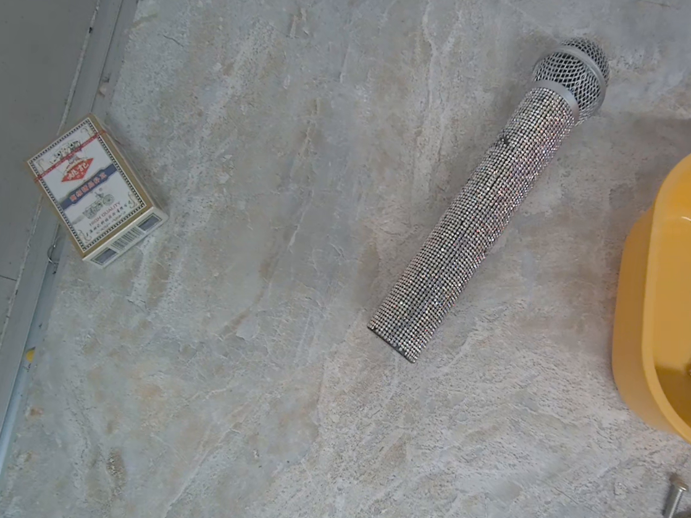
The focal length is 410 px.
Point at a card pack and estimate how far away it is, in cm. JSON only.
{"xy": [93, 192], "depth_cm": 28.7}
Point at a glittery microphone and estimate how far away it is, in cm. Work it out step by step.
Location: (479, 214)
Endpoints: (383, 340), (597, 44)
Size in the image = sqrt((597 - 383)^2 + (340 - 44)^2) = 365 px
Real size ≈ 21.9 cm
Depth = focal length * real size / size in the image = 410 * 21.9 / 365 = 24.6 cm
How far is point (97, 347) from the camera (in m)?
0.288
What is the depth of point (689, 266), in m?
0.279
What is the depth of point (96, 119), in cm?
29.7
